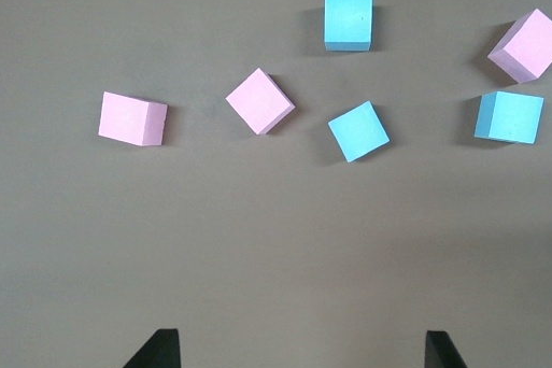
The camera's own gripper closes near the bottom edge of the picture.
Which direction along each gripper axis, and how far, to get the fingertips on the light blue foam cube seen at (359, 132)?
right 2.0 inches, up 4.4 inches, forward 15.5 inches
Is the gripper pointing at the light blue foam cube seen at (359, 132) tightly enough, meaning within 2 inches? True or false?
false
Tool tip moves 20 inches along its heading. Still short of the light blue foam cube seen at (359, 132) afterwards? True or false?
false
